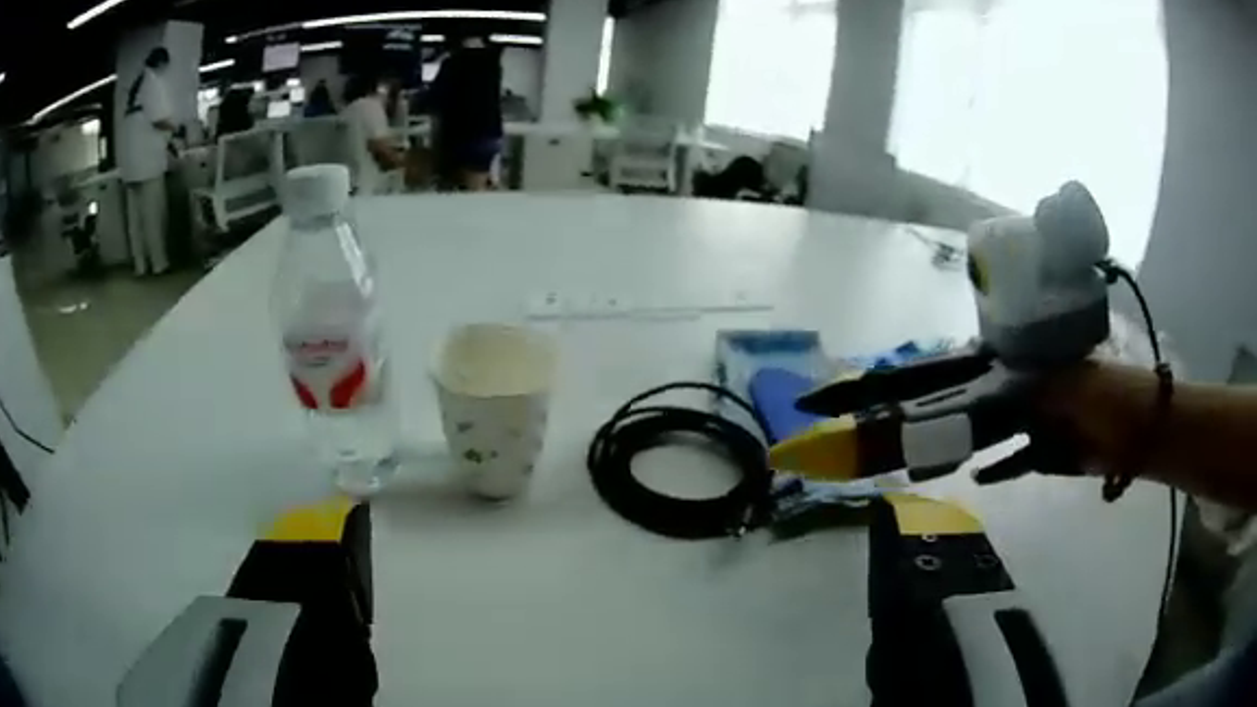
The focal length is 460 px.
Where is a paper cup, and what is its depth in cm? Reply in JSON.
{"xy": [496, 370], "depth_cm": 25.3}
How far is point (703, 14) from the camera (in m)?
4.073
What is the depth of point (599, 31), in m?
4.969
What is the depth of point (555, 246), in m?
0.654
